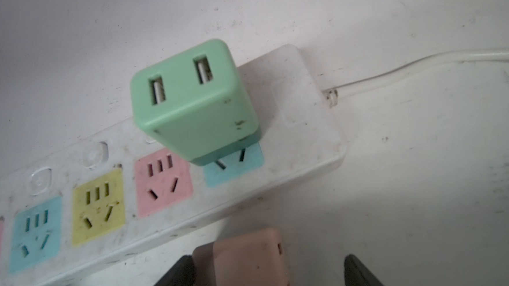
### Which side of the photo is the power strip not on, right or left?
right

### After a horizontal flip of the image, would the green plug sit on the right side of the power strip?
no

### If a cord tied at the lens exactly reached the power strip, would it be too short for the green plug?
no

